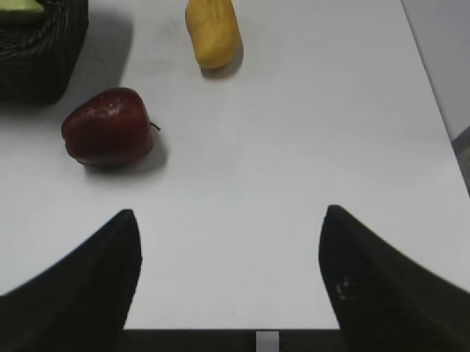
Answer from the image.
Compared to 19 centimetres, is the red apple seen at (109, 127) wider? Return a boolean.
False

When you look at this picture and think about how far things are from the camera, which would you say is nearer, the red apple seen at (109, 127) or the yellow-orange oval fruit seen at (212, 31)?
red apple

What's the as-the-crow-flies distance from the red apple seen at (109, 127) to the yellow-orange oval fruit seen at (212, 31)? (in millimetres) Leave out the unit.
161

